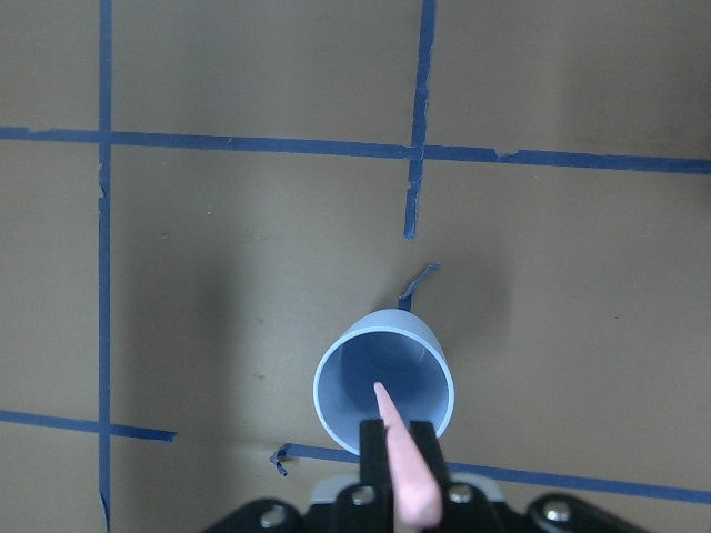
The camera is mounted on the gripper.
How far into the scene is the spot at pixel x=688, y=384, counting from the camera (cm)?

36.9 cm

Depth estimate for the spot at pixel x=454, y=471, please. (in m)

0.399 m

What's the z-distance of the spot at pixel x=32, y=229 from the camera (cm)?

41.4 cm

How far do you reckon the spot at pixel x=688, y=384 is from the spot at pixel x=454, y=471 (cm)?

18.2 cm

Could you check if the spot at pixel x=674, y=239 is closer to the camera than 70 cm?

yes

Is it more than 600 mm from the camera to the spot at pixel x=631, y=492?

no

